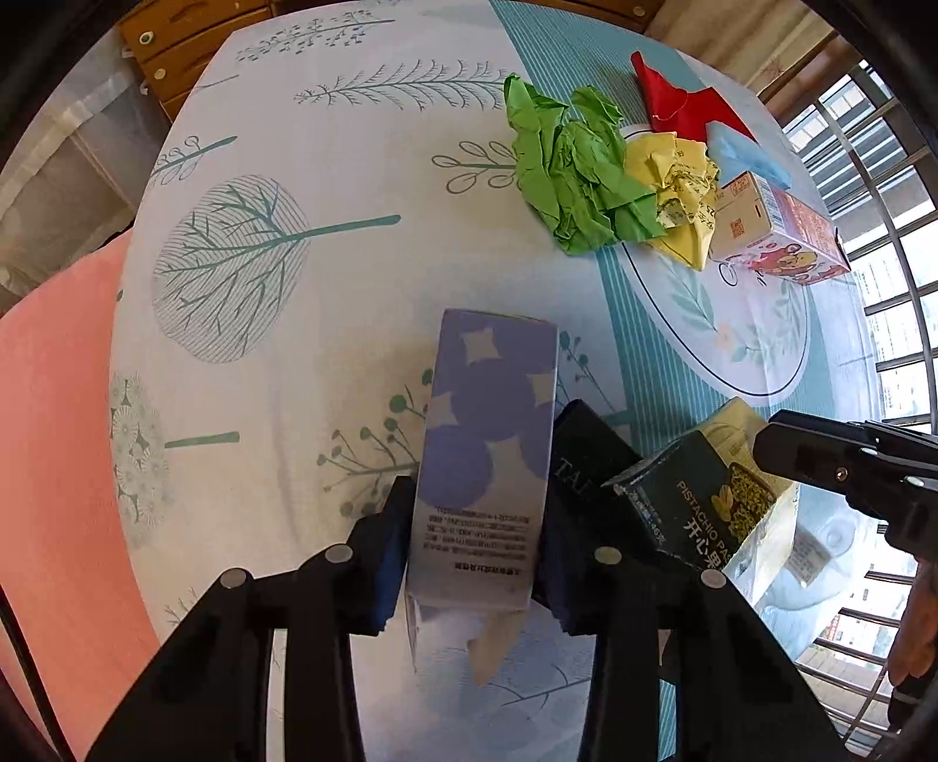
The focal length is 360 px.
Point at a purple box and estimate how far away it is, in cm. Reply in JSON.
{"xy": [487, 446], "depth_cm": 9.3}
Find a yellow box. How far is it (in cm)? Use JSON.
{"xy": [704, 499], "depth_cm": 9.3}
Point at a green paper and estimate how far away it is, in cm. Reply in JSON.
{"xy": [575, 176], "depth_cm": 12.0}
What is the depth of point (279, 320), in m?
0.128
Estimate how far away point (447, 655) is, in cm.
12.2
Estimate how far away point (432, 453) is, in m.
0.094
